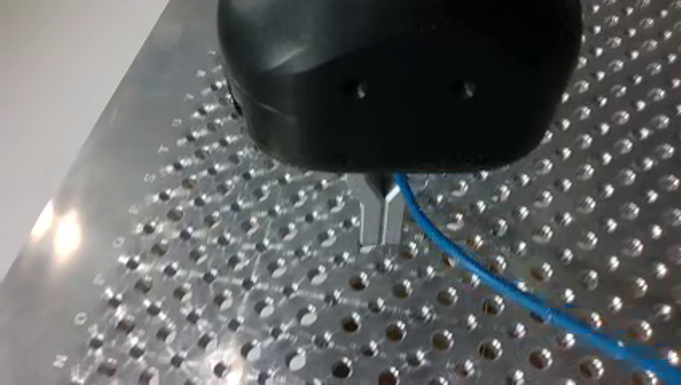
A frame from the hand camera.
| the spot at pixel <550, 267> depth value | 22.3 centimetres. |
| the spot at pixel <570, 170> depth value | 24.9 centimetres. |
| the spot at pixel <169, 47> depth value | 31.8 centimetres. |
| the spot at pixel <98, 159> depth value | 27.4 centimetres. |
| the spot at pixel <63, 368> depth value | 21.5 centimetres. |
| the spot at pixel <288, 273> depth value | 23.2 centimetres. |
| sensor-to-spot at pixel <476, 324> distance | 21.3 centimetres. |
